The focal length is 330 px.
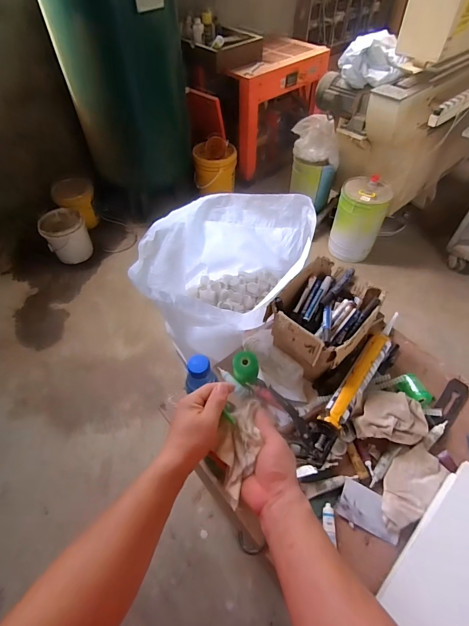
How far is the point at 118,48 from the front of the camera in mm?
1849

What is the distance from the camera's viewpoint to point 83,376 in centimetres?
178.8

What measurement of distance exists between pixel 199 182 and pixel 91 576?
2.625 meters

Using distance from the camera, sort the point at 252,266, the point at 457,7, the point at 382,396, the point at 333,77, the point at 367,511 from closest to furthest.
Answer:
the point at 367,511, the point at 382,396, the point at 252,266, the point at 457,7, the point at 333,77

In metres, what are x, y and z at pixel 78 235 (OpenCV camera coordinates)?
(-1.021, -0.505, 2.194)

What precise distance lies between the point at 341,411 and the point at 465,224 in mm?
2056

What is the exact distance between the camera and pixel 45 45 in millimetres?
2037

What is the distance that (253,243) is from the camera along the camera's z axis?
104.3 centimetres

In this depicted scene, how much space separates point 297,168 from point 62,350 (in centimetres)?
187.9

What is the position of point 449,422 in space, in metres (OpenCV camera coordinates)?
(0.473, 0.241, 0.737)

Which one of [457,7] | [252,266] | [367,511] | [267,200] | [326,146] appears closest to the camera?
[367,511]

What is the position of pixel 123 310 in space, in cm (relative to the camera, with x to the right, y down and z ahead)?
(-67.3, -1.8, 203.3)

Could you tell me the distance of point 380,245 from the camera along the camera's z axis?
2322mm

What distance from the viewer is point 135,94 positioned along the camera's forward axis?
2.055 metres

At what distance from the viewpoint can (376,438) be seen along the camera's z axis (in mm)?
708

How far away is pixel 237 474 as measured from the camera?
0.470m

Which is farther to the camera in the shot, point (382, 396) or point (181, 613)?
point (181, 613)

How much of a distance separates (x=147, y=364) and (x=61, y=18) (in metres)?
1.813

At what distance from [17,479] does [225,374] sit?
1269mm

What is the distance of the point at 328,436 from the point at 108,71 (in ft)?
7.330

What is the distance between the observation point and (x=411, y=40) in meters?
1.750

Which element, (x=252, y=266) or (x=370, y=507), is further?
(x=252, y=266)

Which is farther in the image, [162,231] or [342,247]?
[342,247]
